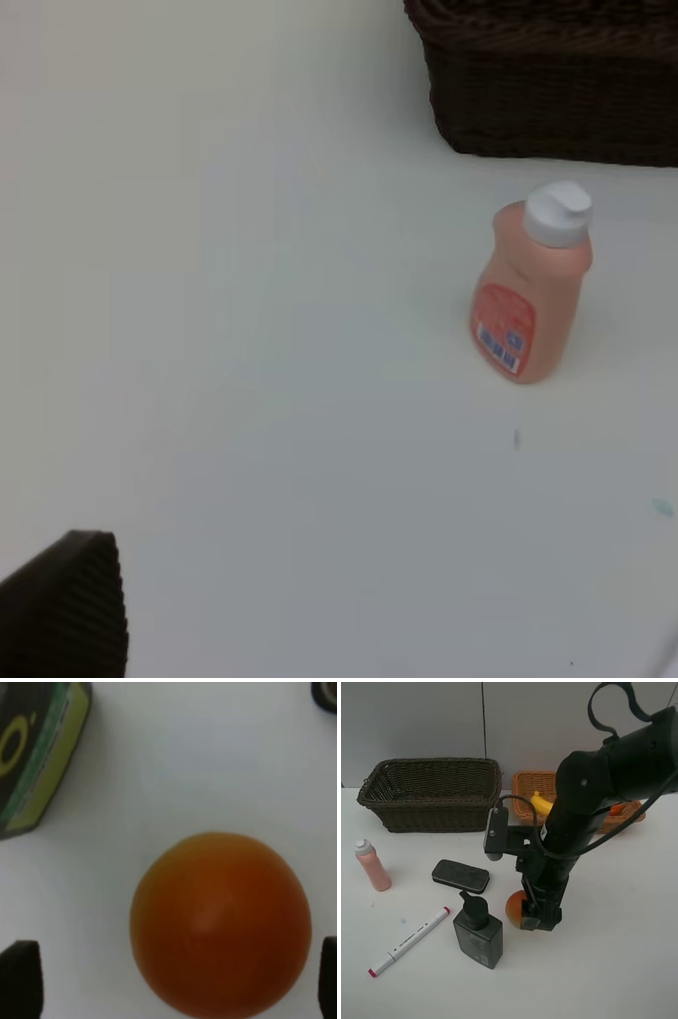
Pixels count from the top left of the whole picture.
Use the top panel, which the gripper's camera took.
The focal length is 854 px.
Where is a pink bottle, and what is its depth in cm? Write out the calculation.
Position in the image: (532, 291)
Edges: (486, 266), (579, 292)
Size in pixels = sqrt((579 - 486)^2 + (292 - 266)^2) = 97 px
Physical size: about 4.5 cm
Distance = focal length * physical size / size in pixels = 854 * 4.5 / 97 = 39.6 cm
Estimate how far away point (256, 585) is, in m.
0.36
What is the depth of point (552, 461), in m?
0.40
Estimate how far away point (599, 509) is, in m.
0.39
